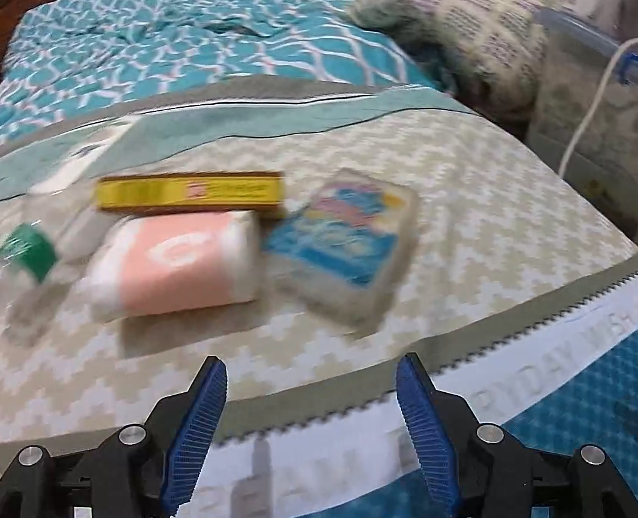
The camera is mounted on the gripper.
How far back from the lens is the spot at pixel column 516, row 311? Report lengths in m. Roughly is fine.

0.22 m

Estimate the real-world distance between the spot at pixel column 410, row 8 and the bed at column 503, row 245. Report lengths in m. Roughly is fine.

0.51 m

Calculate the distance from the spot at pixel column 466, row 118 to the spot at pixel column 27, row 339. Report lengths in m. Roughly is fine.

0.50 m

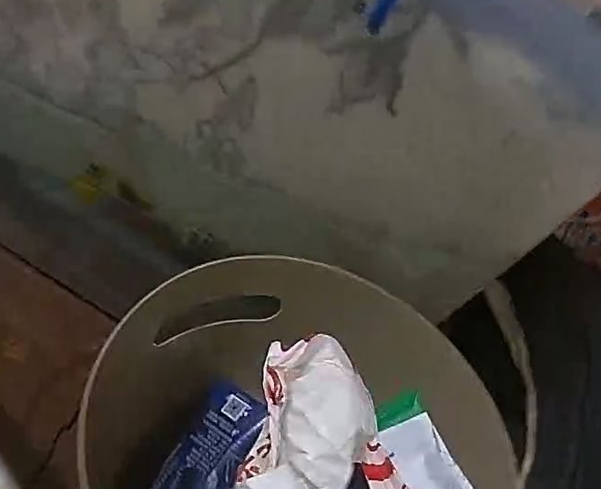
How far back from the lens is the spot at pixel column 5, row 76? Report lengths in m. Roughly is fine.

0.34 m

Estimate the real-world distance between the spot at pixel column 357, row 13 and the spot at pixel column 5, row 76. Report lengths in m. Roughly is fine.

0.24 m

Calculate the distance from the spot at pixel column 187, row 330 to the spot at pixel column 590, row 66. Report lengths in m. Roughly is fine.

0.23 m

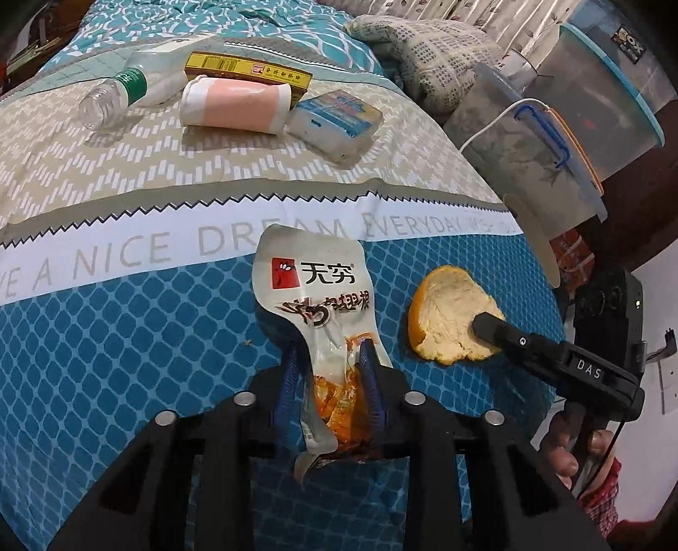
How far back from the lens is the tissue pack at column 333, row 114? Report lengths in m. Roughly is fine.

0.21 m

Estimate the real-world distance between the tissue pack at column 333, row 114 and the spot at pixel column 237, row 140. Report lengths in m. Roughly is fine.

0.09 m

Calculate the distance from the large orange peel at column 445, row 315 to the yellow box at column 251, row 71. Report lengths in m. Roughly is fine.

0.27 m

